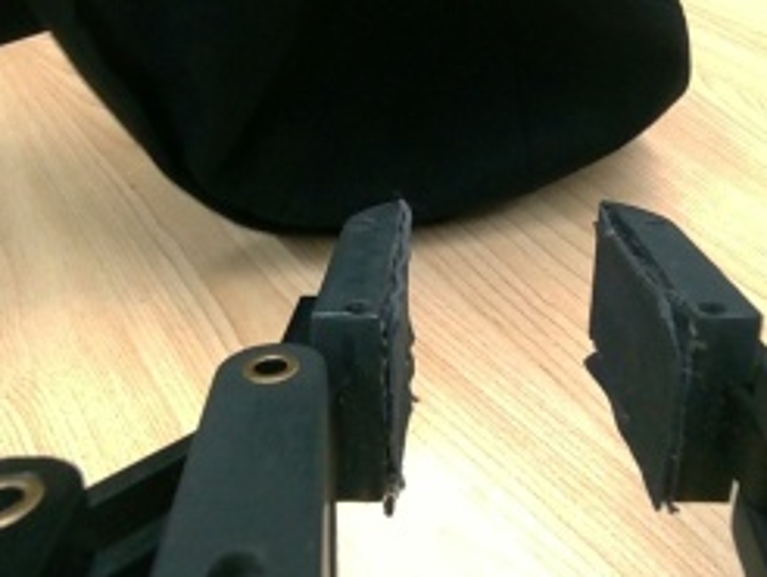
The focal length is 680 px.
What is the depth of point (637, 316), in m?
0.085
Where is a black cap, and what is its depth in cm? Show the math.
Location: (366, 20)
Endpoints: (57, 35), (684, 35)
Size in pixels = 684 − 57 = 627 px
True size ≈ 20.2 cm
Depth = focal length × true size / size in pixels = 680 × 20.2 / 627 = 21.9 cm
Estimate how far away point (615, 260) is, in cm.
9.1
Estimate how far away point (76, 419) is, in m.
0.198
